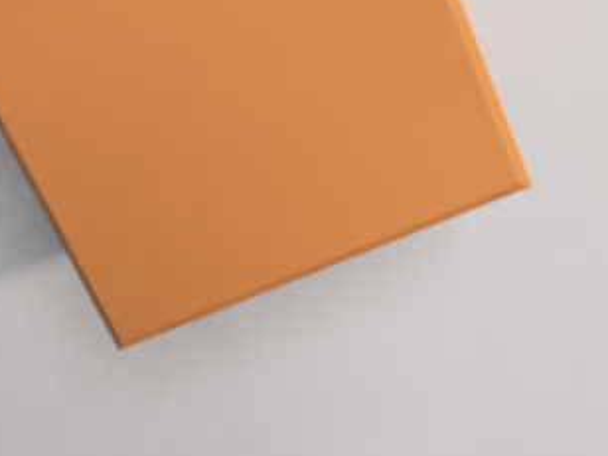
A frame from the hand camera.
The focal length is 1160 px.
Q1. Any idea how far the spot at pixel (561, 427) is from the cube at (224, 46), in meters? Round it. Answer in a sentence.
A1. Measured in 3D, the distance from the spot at pixel (561, 427) to the cube at (224, 46) is 0.10 m.

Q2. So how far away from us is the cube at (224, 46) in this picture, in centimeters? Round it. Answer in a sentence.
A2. The cube at (224, 46) lies at roughly 12 cm from the camera.

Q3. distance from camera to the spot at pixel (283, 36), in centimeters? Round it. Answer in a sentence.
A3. In camera coordinates, the spot at pixel (283, 36) has a depth of 12 cm.

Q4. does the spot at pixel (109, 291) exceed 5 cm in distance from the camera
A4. Yes

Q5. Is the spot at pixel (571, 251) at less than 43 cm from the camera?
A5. Yes

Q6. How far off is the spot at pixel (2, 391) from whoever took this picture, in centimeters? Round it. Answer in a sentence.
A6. Measured from the camera, the spot at pixel (2, 391) is 20 cm away.

